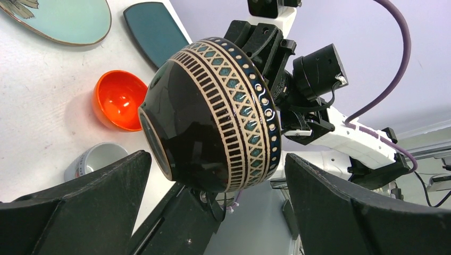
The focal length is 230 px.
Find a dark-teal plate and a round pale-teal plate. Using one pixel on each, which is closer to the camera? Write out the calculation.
Dark-teal plate: at (154, 29), depth ≈ 56.8 cm
Round pale-teal plate: at (58, 18), depth ≈ 38.7 cm
Comparison: 38.7 < 56.8
Closer: round pale-teal plate
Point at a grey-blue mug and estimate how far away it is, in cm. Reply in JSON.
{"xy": [95, 159], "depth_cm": 30.1}
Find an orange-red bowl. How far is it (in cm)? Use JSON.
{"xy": [118, 98], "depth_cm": 41.9}
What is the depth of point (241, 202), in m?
0.690
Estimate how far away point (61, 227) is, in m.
0.071
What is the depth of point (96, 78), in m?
0.420
